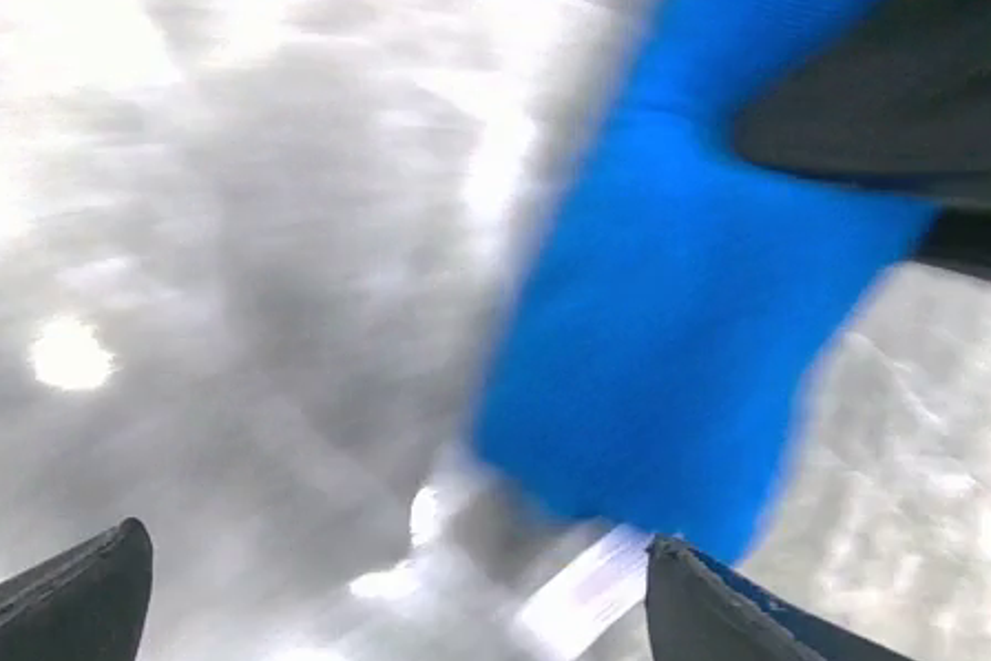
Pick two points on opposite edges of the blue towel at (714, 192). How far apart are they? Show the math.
True size ≈ 6.6 cm
Endpoints: (600, 136), (882, 275)
Size in pixels = √((882 − 600)² + (275 − 136)²) = 314 px
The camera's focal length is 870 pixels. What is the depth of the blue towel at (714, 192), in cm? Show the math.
Distance = focal length × true size / size in pixels = 870 × 6.6 / 314 = 18.3 cm
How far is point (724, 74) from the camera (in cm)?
17.8
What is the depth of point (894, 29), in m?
0.158
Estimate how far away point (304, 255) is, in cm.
19.7
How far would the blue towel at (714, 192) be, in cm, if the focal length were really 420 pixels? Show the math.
Distance = focal length × true size / size in pixels = 420 × 6.6 / 314 = 8.8 cm
